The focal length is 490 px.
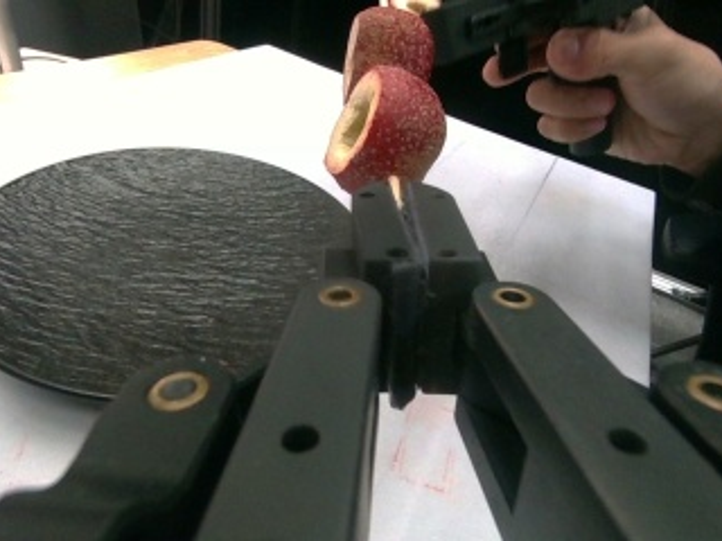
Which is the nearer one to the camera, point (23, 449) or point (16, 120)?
point (23, 449)

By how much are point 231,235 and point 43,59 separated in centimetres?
185.6

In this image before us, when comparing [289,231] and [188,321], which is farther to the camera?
[289,231]

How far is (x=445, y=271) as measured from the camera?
89 mm

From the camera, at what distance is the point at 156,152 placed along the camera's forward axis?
0.328 m

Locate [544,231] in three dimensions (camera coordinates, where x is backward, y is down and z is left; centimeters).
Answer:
(-40.1, -3.2, -15.1)

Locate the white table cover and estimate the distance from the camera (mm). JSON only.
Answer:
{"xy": [429, 449], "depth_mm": 220}

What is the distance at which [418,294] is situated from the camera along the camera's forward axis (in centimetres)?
9.0

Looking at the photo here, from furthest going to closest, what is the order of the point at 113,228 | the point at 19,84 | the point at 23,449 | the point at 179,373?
the point at 19,84 → the point at 113,228 → the point at 23,449 → the point at 179,373

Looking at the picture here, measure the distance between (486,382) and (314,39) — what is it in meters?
1.480

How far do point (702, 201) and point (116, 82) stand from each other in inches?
19.40

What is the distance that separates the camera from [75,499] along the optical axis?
0.146 feet

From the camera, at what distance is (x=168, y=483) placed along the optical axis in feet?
0.160

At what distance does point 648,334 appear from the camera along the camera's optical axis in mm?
318

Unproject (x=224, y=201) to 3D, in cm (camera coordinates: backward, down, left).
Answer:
(-31.6, -4.4, 8.8)

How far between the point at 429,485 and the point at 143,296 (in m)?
0.161

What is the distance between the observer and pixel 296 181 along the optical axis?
335 millimetres

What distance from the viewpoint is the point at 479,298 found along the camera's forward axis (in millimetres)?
81
